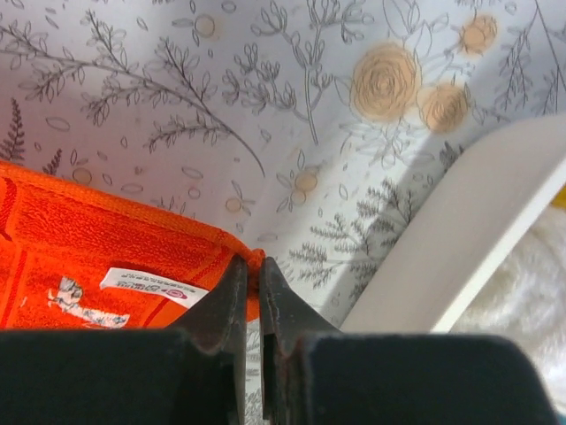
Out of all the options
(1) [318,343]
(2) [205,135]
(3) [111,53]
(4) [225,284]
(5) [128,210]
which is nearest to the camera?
(1) [318,343]

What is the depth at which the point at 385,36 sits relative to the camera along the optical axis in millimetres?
198

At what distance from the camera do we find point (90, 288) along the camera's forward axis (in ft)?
0.561

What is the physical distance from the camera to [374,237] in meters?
0.244

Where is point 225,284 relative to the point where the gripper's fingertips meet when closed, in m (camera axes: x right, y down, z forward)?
(-0.005, 0.001, -0.042)

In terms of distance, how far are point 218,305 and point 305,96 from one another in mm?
137

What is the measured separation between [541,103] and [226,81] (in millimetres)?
187

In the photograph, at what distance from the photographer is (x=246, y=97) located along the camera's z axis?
191 mm

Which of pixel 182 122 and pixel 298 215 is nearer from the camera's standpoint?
pixel 182 122

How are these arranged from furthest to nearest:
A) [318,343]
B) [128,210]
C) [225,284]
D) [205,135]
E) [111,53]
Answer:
[205,135] > [111,53] > [128,210] > [225,284] > [318,343]

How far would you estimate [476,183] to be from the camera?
0.197 meters

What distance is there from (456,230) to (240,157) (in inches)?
4.46

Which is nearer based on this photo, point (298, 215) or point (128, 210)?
point (128, 210)

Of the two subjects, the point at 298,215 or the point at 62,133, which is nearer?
the point at 62,133

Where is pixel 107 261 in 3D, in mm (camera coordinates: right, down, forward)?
(-73, 20, 154)

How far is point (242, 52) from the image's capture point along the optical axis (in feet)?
0.598

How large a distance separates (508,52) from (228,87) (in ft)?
0.511

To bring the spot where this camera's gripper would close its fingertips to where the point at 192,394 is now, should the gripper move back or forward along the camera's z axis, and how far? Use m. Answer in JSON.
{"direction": "back", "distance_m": 0.110}

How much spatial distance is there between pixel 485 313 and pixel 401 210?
0.084 m

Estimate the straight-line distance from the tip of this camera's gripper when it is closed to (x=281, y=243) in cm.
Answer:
8.1

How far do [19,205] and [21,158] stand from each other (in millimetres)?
48

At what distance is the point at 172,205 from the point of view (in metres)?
0.202

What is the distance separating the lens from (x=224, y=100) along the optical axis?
0.619 ft

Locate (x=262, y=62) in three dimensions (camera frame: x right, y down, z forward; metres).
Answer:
(-0.010, -0.073, 0.187)

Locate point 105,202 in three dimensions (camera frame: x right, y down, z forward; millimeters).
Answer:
(-67, -4, 140)

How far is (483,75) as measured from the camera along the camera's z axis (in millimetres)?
220

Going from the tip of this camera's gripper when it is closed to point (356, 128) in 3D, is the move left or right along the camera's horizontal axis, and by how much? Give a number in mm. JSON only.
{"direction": "right", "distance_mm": 51}
